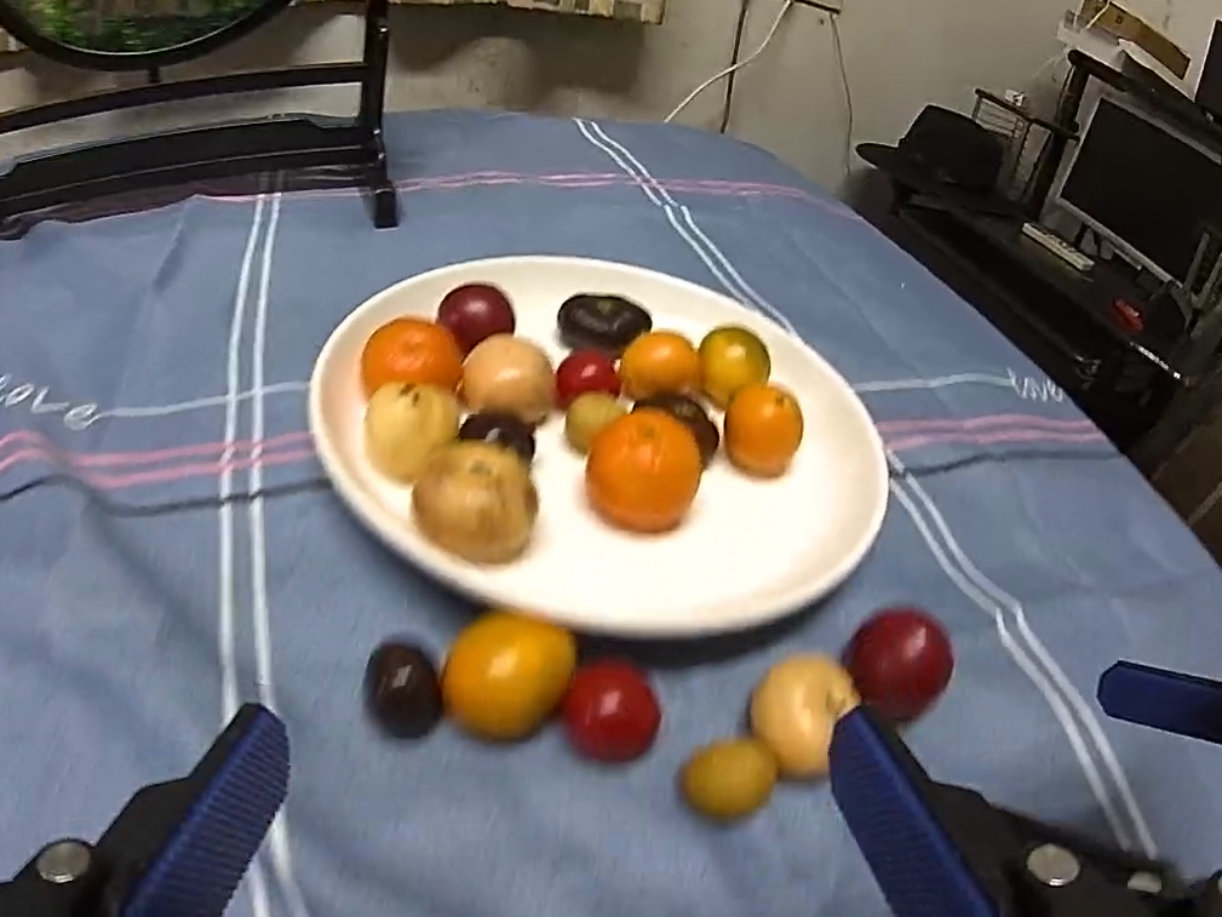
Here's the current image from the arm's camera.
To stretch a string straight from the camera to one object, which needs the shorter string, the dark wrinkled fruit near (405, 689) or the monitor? The dark wrinkled fruit.
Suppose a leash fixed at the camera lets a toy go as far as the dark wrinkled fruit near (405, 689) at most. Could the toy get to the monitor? No.
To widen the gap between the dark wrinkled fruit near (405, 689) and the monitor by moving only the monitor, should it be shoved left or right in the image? Right.
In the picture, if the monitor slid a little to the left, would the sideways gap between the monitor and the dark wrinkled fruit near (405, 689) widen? No.
